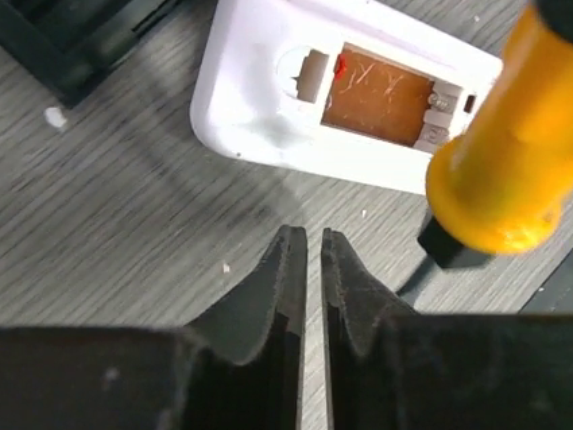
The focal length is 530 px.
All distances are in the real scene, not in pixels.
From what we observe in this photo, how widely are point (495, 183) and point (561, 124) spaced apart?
1.3cm

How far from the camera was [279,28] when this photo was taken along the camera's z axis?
11.9cm

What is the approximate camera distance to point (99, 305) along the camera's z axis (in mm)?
142

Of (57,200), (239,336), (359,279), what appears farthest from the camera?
(57,200)

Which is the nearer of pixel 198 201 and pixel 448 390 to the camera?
pixel 448 390

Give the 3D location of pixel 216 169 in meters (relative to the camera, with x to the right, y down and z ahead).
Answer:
(-0.019, -0.013, 0.145)

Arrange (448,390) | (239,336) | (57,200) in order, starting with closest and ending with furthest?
1. (448,390)
2. (239,336)
3. (57,200)

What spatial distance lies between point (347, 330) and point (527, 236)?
0.092 feet

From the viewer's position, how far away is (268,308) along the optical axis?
90mm

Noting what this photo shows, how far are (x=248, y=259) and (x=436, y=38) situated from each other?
0.084 metres

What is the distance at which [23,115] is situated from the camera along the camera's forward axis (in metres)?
0.119

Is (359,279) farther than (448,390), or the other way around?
(359,279)

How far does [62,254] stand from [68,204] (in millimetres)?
13

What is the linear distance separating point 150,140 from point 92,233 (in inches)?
1.06

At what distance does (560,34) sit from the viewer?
0.116ft

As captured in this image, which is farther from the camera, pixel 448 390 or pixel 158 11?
pixel 158 11

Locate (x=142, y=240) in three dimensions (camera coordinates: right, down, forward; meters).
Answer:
(-0.037, 0.006, 0.142)

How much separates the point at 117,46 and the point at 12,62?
0.023 meters

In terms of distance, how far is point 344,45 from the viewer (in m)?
0.132

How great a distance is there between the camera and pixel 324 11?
0.124m

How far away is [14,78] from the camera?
0.115 meters

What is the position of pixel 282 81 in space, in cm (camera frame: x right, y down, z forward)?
(-0.1, -3.1, 12.3)

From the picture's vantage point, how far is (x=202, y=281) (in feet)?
0.507
